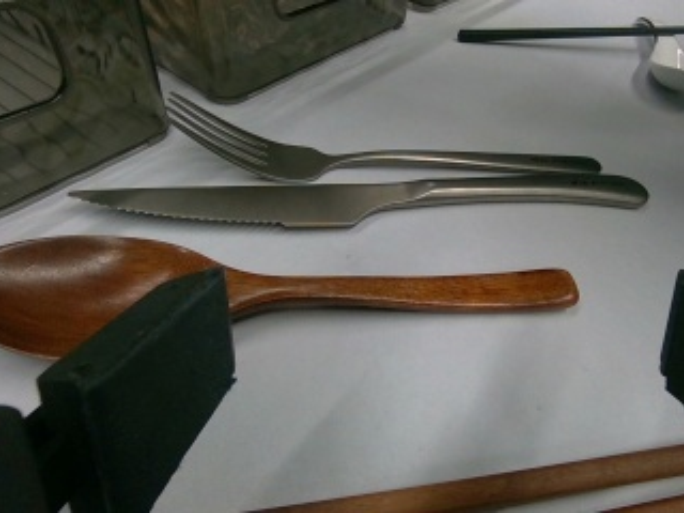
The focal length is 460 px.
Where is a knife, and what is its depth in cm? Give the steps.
Pixel: (334, 206)
Endpoints: (136, 211), (646, 194)
Span in pixels = √((646 − 136)² + (211 − 194)²) = 510 px
Real span ≈ 20.9 cm
Depth = focal length × real span ÷ span in pixels = 460 × 20.9 ÷ 510 = 18.9 cm
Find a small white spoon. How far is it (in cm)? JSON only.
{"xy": [678, 73], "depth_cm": 28.1}
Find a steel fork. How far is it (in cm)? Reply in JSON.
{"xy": [278, 161], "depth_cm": 18.9}
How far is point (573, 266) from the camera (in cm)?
18.0
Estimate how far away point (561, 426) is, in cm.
13.5
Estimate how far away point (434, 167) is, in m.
0.204
